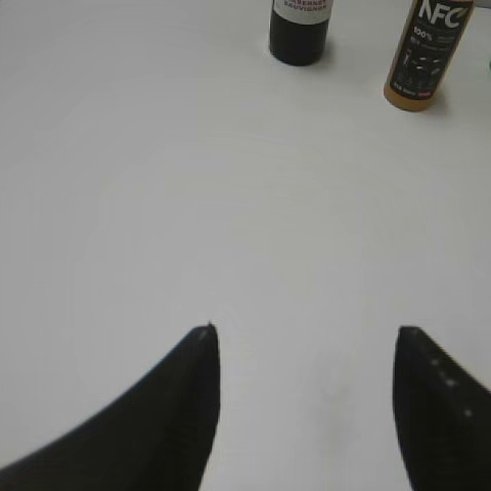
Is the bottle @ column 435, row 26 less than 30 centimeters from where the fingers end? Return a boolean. false
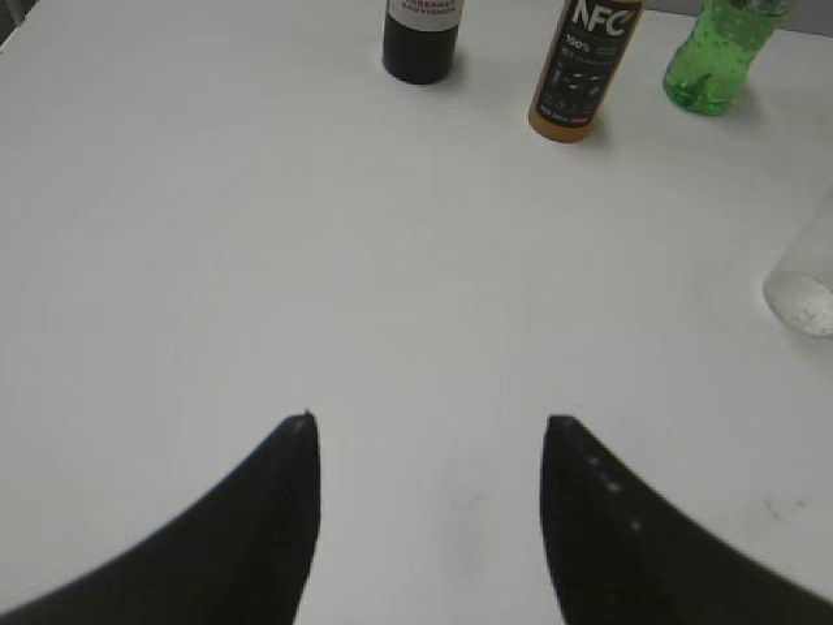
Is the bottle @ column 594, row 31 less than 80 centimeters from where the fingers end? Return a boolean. true
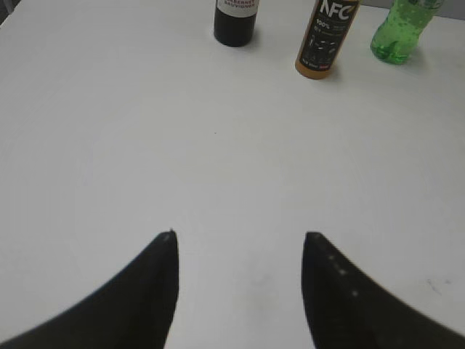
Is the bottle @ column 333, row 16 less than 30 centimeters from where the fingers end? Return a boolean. false
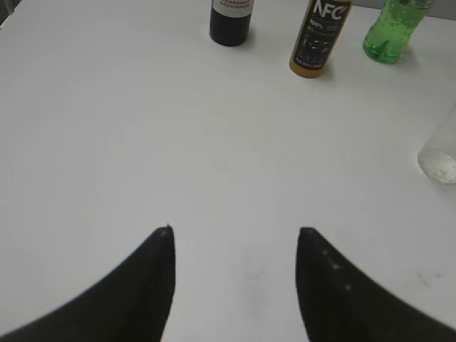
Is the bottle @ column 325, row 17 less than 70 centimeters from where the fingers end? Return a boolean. true
